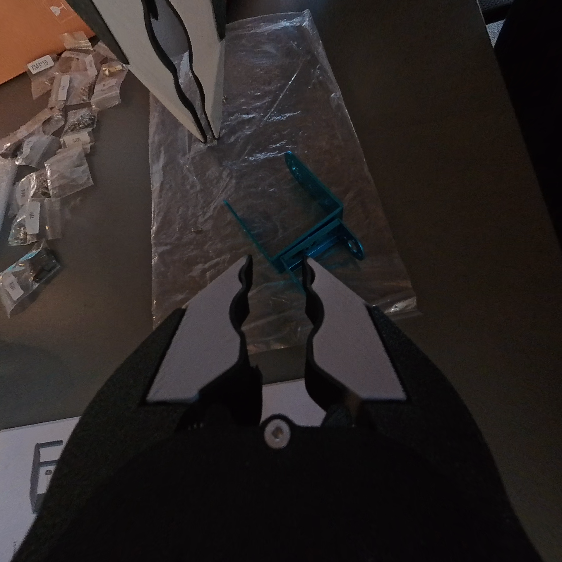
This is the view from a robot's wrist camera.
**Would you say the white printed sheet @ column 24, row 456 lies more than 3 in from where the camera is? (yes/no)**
yes

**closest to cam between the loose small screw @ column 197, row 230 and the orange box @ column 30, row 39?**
loose small screw

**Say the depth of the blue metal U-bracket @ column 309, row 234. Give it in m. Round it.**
0.14

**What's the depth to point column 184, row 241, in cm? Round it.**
19

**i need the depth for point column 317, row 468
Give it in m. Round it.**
0.05

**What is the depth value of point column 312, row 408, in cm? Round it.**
14

